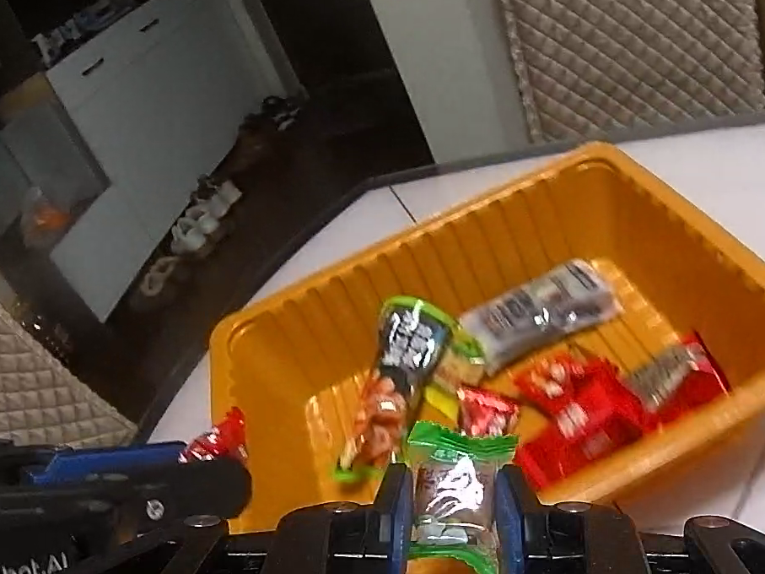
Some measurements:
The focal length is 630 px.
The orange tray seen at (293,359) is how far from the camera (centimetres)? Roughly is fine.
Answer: 38 cm or so.
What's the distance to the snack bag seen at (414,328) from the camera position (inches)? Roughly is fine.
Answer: Maybe 14 in.
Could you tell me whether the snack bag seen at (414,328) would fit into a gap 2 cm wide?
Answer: No
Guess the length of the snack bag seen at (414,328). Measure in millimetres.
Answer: I'd guess 113 mm.
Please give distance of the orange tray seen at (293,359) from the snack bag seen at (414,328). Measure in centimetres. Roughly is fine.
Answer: My estimate is 8 cm.
